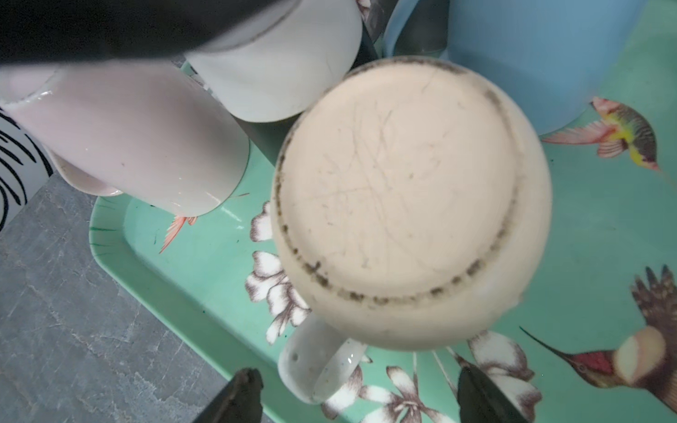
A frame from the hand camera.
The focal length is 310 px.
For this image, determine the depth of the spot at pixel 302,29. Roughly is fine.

0.10 m

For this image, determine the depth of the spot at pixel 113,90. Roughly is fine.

0.15 m

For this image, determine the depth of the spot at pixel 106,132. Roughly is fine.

0.16 m

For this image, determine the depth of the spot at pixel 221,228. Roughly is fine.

0.22 m

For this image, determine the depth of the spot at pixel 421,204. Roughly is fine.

0.07 m

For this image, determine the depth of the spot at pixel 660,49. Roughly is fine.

0.15 m

